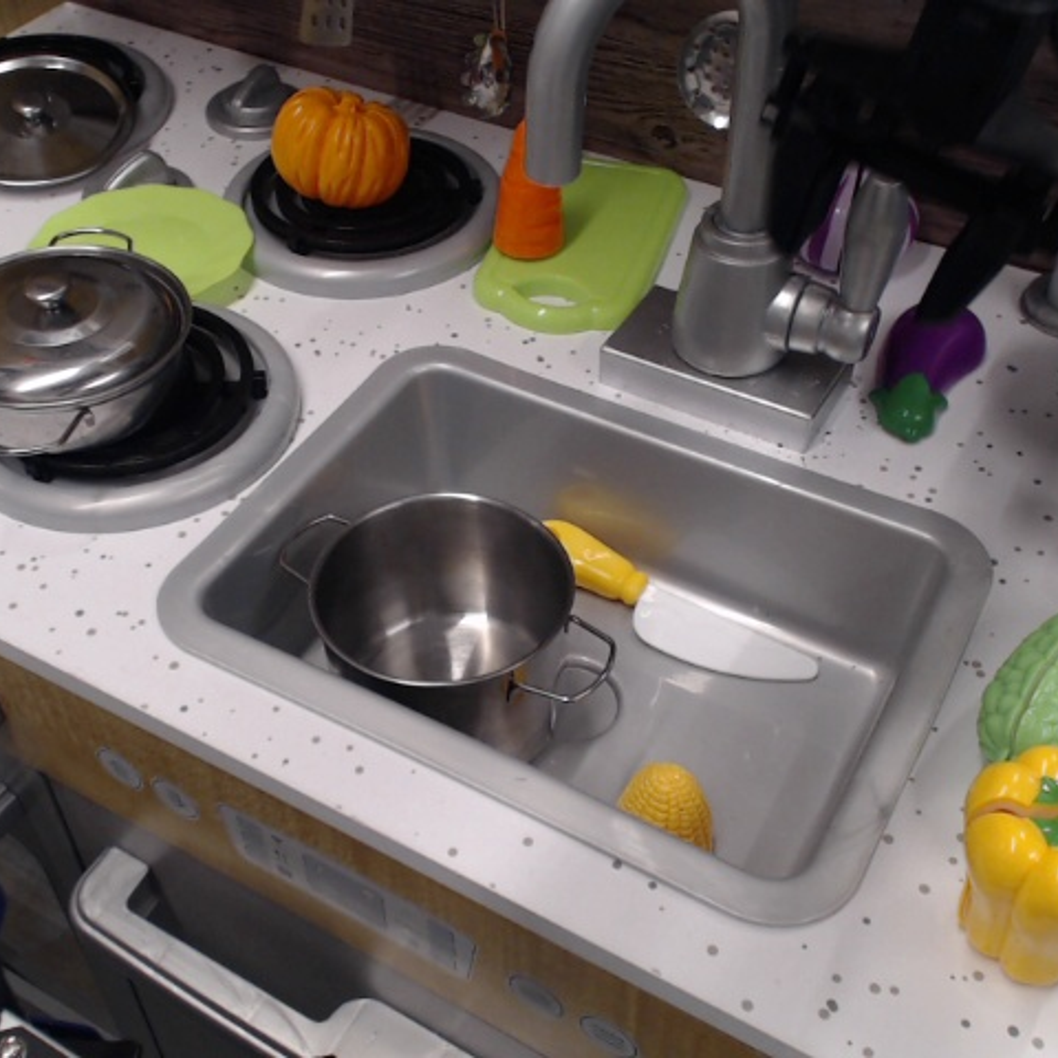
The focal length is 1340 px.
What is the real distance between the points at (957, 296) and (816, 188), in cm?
5.8
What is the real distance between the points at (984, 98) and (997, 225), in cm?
3.8
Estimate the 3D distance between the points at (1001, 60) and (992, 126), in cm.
3.0
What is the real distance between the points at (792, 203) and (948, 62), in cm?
7.1
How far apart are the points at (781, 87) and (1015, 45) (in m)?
0.081
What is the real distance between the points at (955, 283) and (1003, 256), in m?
0.018
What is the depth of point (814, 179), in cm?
42.7
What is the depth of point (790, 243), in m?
0.446
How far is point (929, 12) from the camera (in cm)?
37.1
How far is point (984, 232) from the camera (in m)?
0.401
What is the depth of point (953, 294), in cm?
42.1
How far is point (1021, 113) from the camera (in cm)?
40.2
